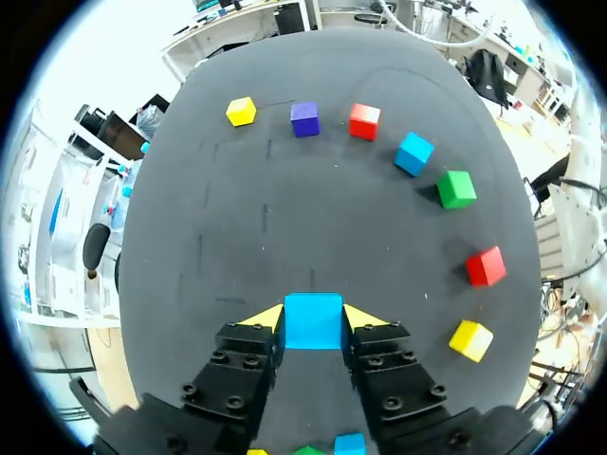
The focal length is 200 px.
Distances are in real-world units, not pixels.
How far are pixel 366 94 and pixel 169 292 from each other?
387 mm

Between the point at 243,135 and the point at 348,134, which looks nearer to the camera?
the point at 348,134

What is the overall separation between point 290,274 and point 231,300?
70 millimetres

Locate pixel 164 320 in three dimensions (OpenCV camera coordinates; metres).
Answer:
(-0.197, 0.118, 0.191)

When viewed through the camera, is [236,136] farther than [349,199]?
Yes

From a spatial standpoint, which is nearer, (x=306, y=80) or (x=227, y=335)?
(x=227, y=335)

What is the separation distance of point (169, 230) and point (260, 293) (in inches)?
6.37

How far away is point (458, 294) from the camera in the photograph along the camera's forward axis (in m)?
0.16

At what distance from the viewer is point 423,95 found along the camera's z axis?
227 mm

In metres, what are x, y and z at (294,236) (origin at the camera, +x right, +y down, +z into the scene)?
(-0.018, 0.004, 0.196)

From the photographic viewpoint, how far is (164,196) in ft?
0.79

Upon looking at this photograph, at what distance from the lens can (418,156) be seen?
0.17 metres

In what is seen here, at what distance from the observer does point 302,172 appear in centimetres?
21.3

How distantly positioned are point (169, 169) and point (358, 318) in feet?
1.11

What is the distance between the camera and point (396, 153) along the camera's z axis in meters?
0.20

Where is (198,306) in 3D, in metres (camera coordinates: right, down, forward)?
(-0.131, 0.086, 0.191)

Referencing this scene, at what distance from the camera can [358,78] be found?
249 millimetres

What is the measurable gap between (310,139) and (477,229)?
0.737ft

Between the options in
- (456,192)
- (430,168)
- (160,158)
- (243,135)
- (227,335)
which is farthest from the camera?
(160,158)

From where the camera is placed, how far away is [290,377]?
0.524 feet

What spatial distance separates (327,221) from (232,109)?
0.668 feet

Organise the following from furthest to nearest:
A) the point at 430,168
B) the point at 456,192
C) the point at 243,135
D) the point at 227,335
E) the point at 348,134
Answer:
the point at 243,135, the point at 348,134, the point at 430,168, the point at 456,192, the point at 227,335

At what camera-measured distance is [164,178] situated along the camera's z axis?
251 millimetres
